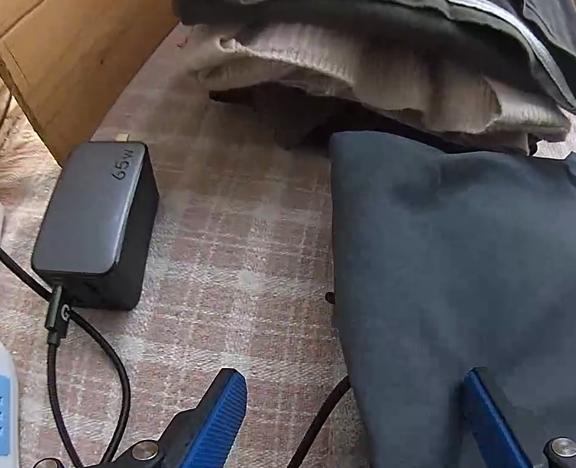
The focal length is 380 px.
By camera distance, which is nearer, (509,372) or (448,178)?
(509,372)

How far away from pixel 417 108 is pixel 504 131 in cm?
5.4

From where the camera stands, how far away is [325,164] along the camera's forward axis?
0.215 m

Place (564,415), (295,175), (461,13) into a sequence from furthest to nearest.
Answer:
(295,175) → (461,13) → (564,415)

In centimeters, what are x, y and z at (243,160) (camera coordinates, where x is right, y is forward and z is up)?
(-2.6, 21.1, 4.2)

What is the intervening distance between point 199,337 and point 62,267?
6.7cm

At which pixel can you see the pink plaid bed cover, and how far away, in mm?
(238, 225), 189 mm

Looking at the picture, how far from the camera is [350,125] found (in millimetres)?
204

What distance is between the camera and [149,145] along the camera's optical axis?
0.210 metres

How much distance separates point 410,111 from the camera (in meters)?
0.191

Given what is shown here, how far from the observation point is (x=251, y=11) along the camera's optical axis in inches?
5.73

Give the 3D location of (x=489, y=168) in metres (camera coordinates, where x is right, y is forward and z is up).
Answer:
(0.099, 0.166, 0.035)

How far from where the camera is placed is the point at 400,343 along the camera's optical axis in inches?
4.67

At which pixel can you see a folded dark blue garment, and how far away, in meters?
(507, 286), 0.138 meters

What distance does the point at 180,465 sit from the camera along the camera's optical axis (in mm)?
69

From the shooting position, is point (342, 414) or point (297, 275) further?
point (297, 275)

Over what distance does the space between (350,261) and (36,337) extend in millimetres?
152

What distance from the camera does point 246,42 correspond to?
15.1 cm

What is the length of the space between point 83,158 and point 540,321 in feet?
0.717
